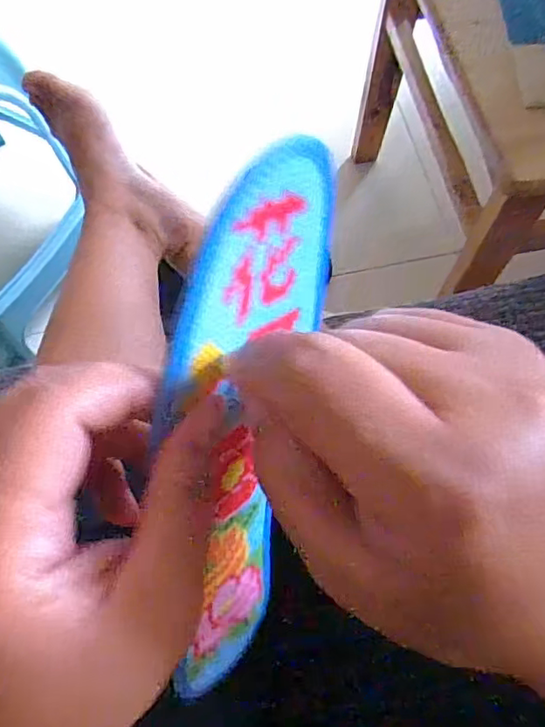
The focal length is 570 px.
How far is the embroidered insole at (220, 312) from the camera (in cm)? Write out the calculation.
Opposite edges: (293, 135), (185, 700)
Actual span ≈ 20.7 cm
Span in the image = √((293 − 185)² + (700 − 135)²) = 575 px
Depth = focal length × actual span / span in the image = 570 × 20.7 / 575 = 20.5 cm
